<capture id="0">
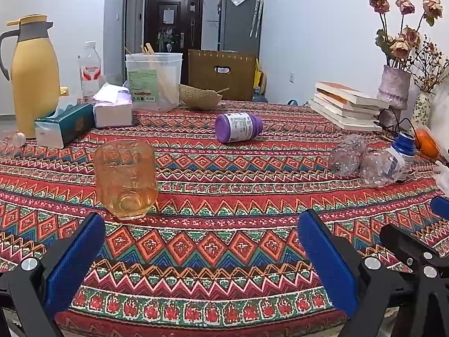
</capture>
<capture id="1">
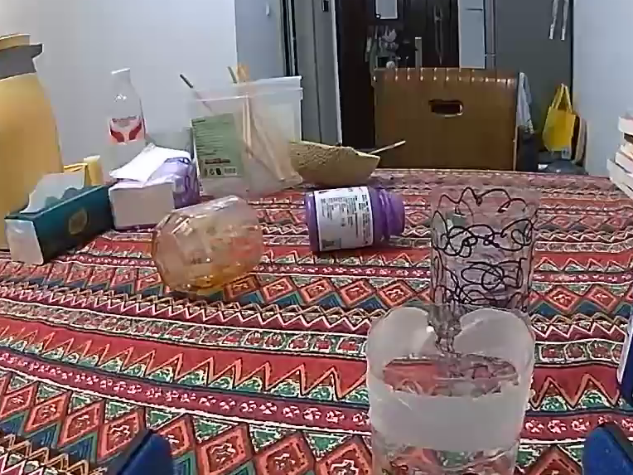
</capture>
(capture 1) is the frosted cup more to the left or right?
right
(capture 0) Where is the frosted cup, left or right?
left
